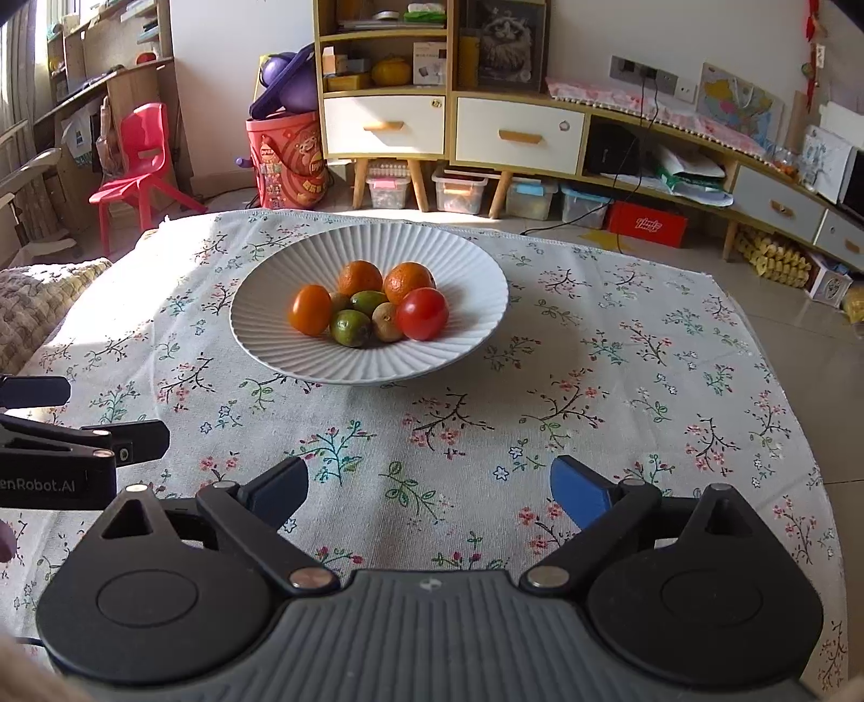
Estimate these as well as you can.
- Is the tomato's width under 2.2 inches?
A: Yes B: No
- A
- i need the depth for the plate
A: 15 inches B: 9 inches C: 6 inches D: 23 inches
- A
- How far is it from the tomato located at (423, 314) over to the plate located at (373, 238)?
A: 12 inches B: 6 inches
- B
